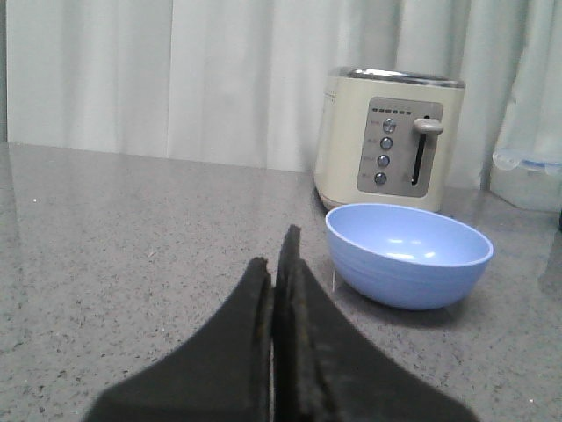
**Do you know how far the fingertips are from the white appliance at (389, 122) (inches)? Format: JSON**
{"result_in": 16}

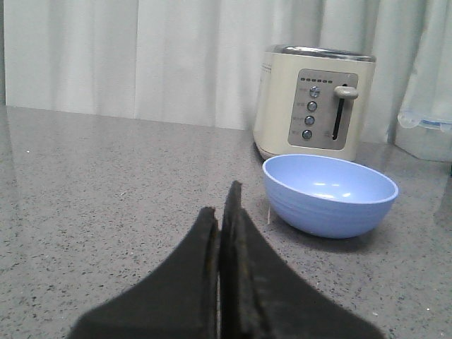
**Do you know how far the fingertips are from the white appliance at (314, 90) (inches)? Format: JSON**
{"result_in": 16}

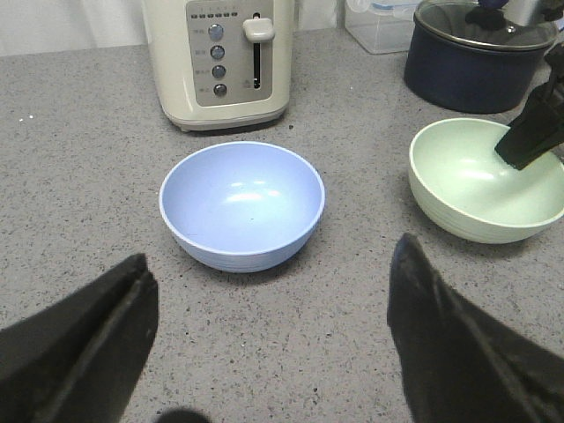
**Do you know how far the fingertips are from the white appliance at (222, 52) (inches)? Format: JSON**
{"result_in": 14}

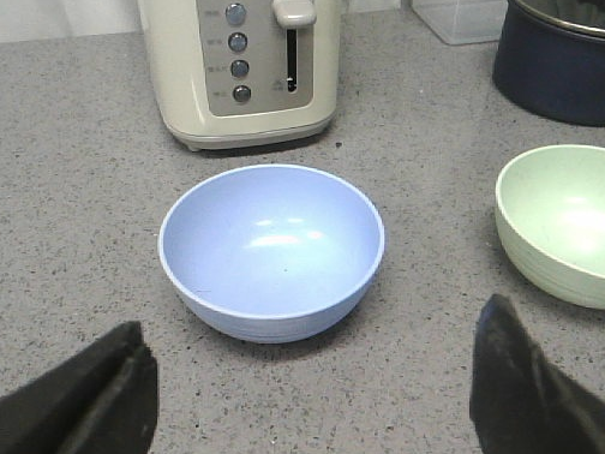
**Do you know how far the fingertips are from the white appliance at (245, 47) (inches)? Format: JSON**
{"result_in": 14}

